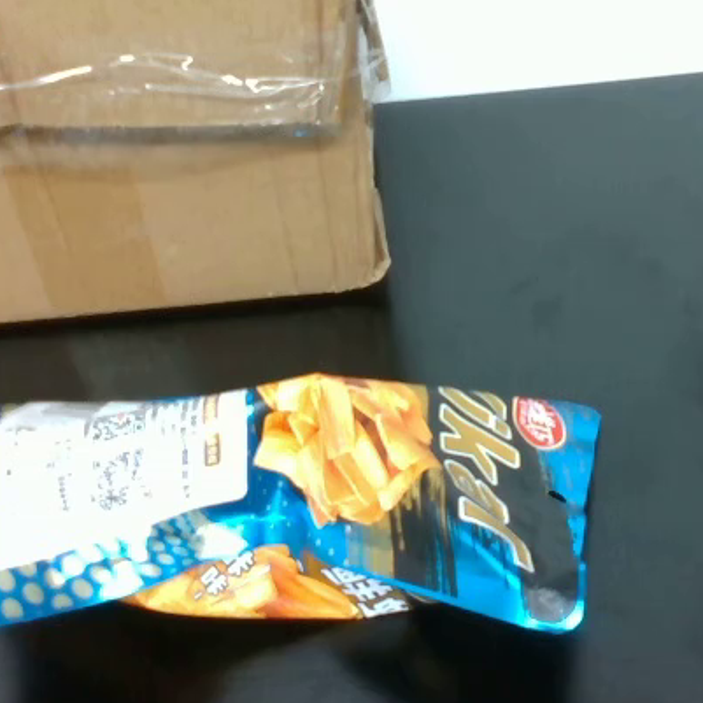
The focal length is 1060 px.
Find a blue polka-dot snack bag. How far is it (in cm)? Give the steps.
Location: (304, 498)
Edges: (261, 386), (262, 618)
Size in pixels = √((262 - 261)² + (618 - 386)²) = 232 px
True size ≈ 7.9 cm
Distance = focal length × true size / size in pixels = 1060 × 7.9 / 232 = 36.1 cm
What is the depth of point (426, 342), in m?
0.463
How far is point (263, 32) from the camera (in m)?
0.387
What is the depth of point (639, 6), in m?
0.618
